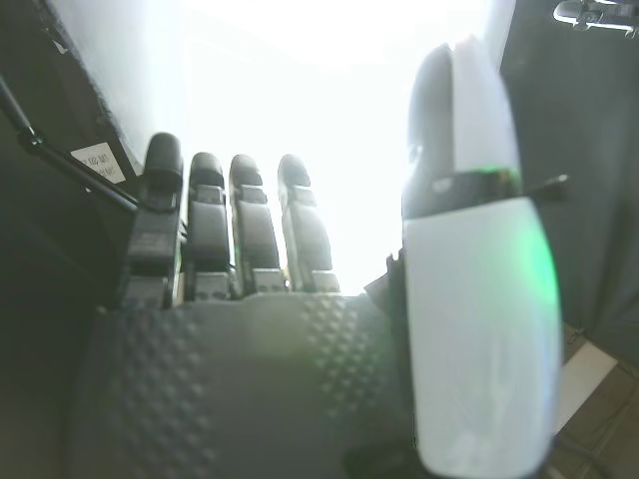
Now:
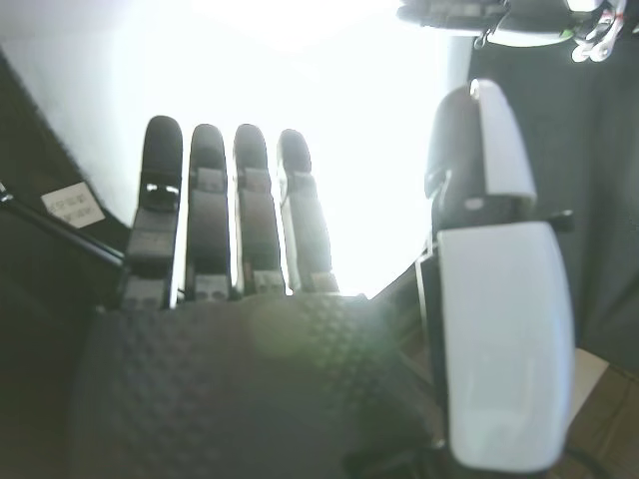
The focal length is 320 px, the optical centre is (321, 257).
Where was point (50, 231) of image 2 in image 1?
[77, 177]
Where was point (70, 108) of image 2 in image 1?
[104, 49]
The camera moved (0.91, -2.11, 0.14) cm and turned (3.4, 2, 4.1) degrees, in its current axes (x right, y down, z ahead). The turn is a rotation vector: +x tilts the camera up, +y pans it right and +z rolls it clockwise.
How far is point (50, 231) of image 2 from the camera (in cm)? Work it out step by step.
Match in image 1: (77, 177)
Lens distortion: too large to triangulate
Depth by eye ≈ 35.9 cm
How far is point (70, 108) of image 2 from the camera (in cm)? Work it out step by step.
Match in image 1: (104, 49)
Lens distortion: too large to triangulate
Depth by eye ≈ 27.1 cm
